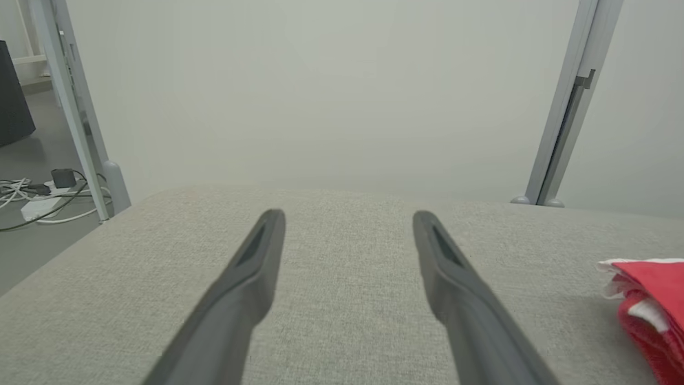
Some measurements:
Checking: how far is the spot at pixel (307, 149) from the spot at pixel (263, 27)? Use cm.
25.3 cm
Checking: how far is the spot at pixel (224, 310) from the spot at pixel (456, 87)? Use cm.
65.6 cm
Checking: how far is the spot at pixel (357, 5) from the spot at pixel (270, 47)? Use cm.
18.7 cm
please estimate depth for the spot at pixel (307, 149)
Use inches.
29.7 in
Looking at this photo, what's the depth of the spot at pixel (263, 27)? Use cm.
65.8 cm
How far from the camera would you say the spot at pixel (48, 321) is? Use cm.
25.5 cm
